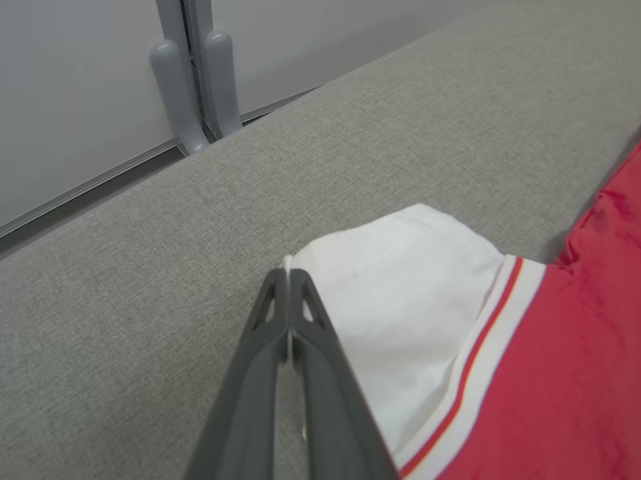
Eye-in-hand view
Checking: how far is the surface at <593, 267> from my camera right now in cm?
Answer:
19.2cm
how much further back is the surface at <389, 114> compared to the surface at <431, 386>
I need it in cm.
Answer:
9.5cm
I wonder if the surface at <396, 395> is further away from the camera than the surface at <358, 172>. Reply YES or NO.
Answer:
NO
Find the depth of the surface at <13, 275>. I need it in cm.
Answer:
15.2cm
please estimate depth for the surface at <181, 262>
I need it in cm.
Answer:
16.4cm
